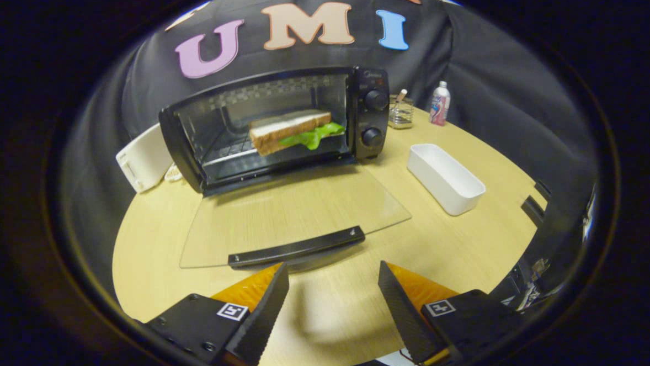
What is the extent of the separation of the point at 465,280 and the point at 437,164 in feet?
0.815

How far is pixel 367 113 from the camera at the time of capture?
259 mm

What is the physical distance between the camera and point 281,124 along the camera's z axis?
250 millimetres

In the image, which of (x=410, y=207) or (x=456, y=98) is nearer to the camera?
(x=410, y=207)

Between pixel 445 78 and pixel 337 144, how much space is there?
1.022 m

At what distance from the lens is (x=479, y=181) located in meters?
0.206

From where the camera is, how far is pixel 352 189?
0.934ft

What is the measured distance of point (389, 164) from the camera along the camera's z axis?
1.102 ft

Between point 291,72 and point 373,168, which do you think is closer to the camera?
point 291,72

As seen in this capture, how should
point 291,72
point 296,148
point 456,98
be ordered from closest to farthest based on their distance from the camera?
point 291,72 < point 296,148 < point 456,98

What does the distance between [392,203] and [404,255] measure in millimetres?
95

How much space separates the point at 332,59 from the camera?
0.571m

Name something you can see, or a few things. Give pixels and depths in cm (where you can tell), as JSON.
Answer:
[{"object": "black toaster oven", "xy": [371, 113], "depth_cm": 26.1}, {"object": "small glass holder", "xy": [400, 113]}, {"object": "white bottle", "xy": [440, 104], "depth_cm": 47.2}, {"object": "white flat box", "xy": [143, 158]}, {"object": "round wooden table", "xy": [475, 247], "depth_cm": 17.1}, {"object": "black door handle", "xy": [296, 247], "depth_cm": 16.0}]

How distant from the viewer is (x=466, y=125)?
0.737 m

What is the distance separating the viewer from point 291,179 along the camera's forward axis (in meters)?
0.315

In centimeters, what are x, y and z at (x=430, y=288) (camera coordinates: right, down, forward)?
(6.6, 7.5, 8.0)

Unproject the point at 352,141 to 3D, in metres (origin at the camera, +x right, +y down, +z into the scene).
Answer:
(0.046, -0.083, 0.299)

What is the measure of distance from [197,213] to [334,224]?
9.43 inches
